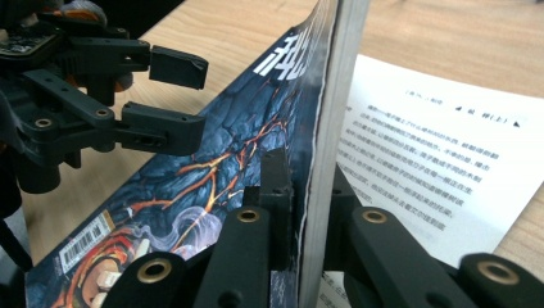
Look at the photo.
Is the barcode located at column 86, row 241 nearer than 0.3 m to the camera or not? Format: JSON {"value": true}
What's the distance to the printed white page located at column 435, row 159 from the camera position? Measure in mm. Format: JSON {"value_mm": 137}
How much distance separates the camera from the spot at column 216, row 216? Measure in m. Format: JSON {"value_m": 0.152}
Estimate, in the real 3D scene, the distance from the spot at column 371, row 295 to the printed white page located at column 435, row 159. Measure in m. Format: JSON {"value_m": 0.101}
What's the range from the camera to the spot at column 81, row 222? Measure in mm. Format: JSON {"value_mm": 200}
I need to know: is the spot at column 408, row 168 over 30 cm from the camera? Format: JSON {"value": false}
